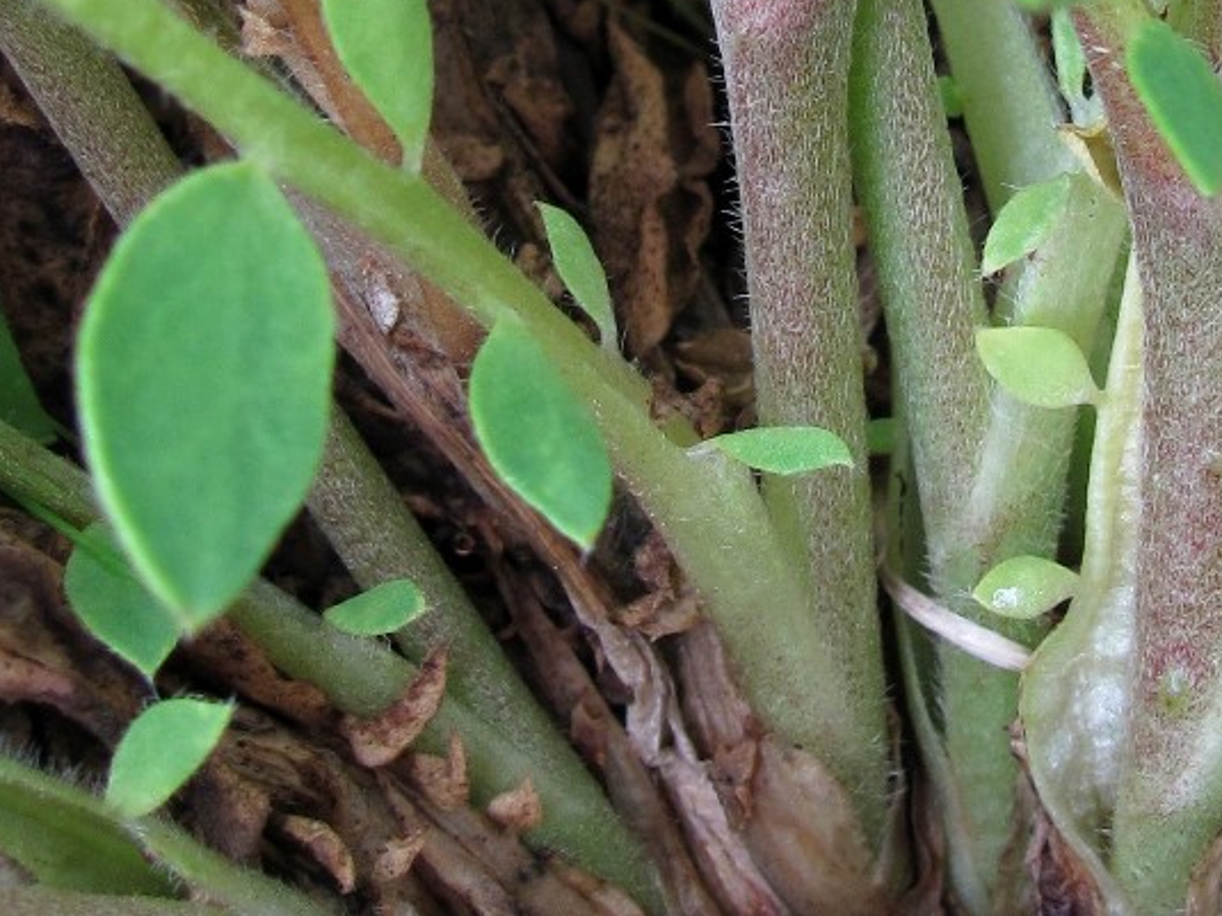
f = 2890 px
How much jaw opening does the small oval leaflet at [208, 384] require in cm? Leave out the unit.
Answer: 0.8
what's the real distance the green stem at [793, 140] to the small oval leaflet at [208, 384]
(Unit: cm) Leave out the unit.
Answer: 3.8
What's the real length of the small oval leaflet at [208, 384], longest dimension in cm? Leave out the unit.
Answer: 1.4
How far from the camera would you say the small oval leaflet at [208, 384] is in cm? Leave out the unit.
Answer: 9.0
